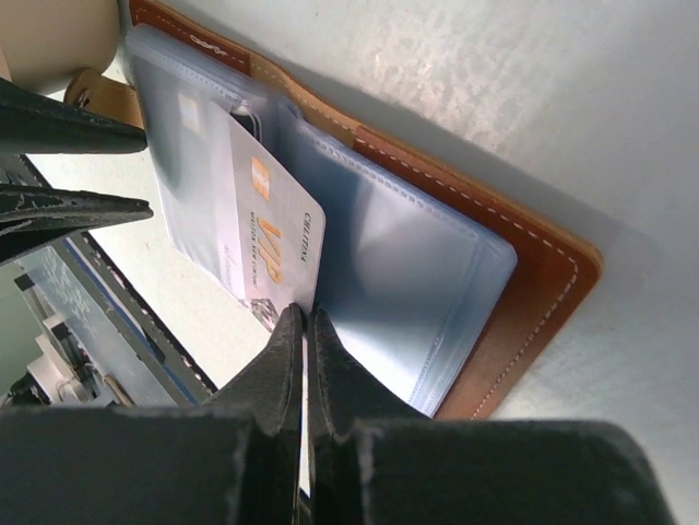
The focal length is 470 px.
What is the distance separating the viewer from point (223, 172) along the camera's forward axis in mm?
145

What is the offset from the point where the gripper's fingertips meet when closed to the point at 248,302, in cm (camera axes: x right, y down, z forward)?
(-2.6, -0.1, 3.4)

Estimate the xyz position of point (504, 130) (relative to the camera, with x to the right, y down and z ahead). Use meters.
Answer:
(0.029, -0.025, 0.092)

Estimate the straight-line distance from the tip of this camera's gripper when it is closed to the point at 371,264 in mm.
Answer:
35

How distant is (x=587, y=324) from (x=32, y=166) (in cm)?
44.2

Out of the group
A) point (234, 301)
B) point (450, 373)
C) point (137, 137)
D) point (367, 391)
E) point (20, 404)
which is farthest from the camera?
point (20, 404)

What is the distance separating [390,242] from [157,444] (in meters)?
0.092

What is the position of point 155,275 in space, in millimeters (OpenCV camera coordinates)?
(-125, 8, 294)

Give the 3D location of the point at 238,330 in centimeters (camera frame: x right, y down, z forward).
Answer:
(-5.9, 3.6, 24.4)

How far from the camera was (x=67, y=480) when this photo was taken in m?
0.028

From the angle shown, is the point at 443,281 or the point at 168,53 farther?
the point at 168,53

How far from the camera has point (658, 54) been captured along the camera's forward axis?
0.071 meters

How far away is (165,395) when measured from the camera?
0.459 m

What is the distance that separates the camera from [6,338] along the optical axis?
65.34 inches

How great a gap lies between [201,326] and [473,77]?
0.768ft

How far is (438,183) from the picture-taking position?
0.342 feet

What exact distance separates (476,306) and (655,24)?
6.1 centimetres

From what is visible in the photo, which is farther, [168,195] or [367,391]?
[168,195]

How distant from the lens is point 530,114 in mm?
88

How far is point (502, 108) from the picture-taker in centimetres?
9.0

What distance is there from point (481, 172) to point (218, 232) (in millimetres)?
101

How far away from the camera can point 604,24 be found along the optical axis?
0.073 metres

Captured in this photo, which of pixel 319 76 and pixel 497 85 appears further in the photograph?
pixel 319 76

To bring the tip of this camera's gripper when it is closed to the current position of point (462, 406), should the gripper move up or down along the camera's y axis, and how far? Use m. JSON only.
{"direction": "down", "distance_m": 0.025}

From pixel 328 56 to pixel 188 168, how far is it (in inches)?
2.82

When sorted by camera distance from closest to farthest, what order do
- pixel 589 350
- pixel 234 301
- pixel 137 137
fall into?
pixel 589 350
pixel 137 137
pixel 234 301

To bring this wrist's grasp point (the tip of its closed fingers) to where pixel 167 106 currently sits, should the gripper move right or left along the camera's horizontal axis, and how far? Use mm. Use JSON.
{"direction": "left", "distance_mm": 44}
